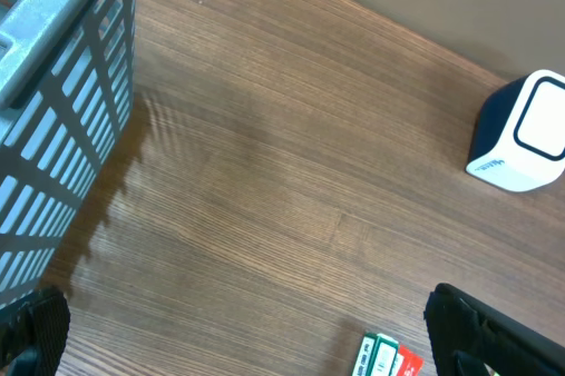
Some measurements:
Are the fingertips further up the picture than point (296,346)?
Yes.
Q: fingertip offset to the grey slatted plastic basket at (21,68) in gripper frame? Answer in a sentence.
Using the gripper's own axes, the move from the fingertips to the grey slatted plastic basket is 74 millimetres to the left, 52 millimetres up and 52 millimetres forward.
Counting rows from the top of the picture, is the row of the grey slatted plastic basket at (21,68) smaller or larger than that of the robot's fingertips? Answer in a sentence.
The row number is smaller for the grey slatted plastic basket at (21,68).
